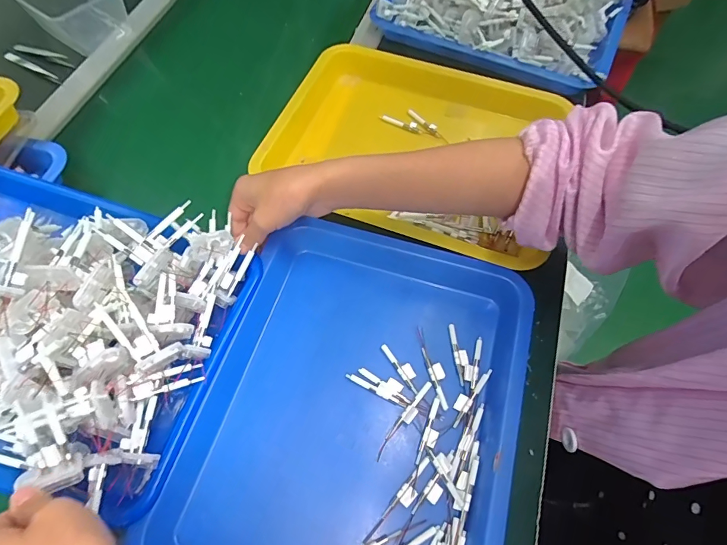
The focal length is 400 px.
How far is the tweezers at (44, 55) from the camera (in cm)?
57.9
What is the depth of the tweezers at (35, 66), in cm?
56.6
